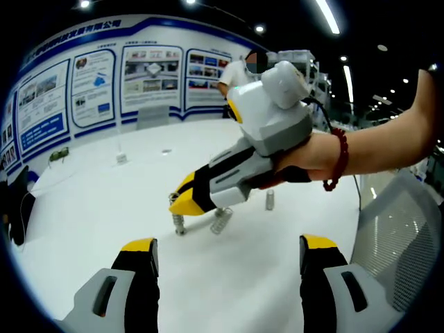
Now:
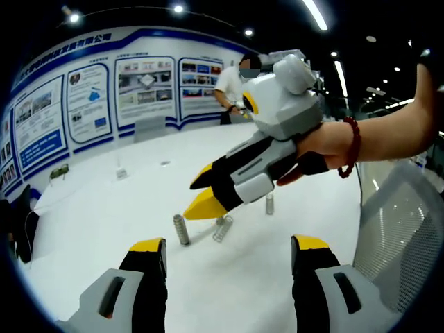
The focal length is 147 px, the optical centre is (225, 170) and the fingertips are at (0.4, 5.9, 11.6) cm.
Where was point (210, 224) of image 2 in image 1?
[208, 215]
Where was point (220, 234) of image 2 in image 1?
[219, 226]
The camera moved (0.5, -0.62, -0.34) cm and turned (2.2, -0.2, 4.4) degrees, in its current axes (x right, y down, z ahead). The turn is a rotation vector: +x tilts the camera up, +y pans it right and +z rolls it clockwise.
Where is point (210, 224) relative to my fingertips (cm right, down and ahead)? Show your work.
Same point in image 1: (208, 215)
Lens distortion: small
Without the rotation = (208, 215) rotated by (-2.2, 0.2, -4.4) degrees = (212, 222)
Shift in x = 212 - 210 = 2 px, too small to triangulate
Depth ≈ 24.8 cm
Right of the camera ≈ -2.7 cm
Down from the camera ≈ 9.7 cm
From the fingertips = (right, down, depth) - fingertips = (-2.7, 9.7, 24.8) - (0.4, 5.9, 11.6) = (-3.1, 3.8, 13.2) cm
Between the fingers? no
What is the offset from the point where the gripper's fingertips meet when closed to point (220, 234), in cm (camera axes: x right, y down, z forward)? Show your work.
Same point in image 1: (219, 226)
Lens distortion: small
Without the rotation = (219, 226) rotated by (-2.2, 0.2, -4.4) degrees = (224, 233)
Shift in x = 224 - 220 = 4 px, too small to triangulate
Depth ≈ 22.1 cm
Right of the camera ≈ -0.8 cm
Down from the camera ≈ 10.4 cm
From the fingertips = (right, down, depth) - fingertips = (-0.8, 10.4, 22.1) - (0.4, 5.9, 11.6) = (-1.2, 4.5, 10.5) cm
Between the fingers? no
